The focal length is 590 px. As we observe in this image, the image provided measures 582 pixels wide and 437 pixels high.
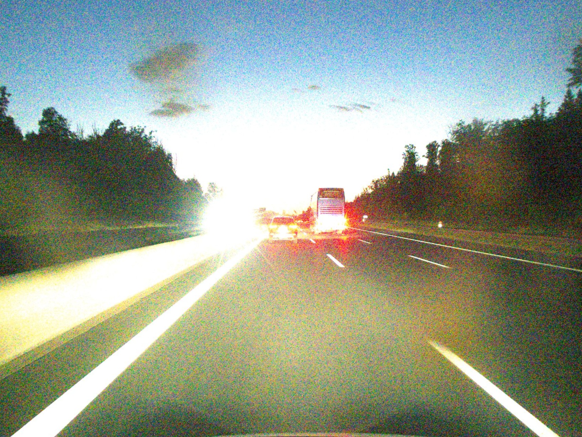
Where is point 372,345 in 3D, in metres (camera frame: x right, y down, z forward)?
(0.99, 1.46, 7.10)

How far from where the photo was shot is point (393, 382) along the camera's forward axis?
550cm

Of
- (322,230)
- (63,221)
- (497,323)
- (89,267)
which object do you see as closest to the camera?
(497,323)

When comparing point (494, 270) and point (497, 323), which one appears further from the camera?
point (494, 270)

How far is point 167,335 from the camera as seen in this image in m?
7.71

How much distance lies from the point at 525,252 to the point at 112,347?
2344 cm

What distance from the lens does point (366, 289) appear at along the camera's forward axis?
12.6m

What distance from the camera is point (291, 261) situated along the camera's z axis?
20179mm

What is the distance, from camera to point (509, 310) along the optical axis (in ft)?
32.7

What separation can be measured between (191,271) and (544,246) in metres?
20.1

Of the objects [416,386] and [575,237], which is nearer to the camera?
[416,386]

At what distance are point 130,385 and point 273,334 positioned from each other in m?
2.76

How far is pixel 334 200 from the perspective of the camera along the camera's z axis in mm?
50971

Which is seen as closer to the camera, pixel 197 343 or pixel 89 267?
pixel 197 343

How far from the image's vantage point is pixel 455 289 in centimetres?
1285

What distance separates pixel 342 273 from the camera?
1628 centimetres

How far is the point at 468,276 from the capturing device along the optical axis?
15547 millimetres

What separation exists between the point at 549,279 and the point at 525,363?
32.2 ft

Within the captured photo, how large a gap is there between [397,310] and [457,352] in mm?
3076

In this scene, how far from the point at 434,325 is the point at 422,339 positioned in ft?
3.43

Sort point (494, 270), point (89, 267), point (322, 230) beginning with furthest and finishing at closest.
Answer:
point (322, 230), point (494, 270), point (89, 267)

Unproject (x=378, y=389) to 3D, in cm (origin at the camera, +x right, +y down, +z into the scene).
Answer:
(79, 148, 535)

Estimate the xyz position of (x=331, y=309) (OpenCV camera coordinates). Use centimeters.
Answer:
(69, 145, 987)
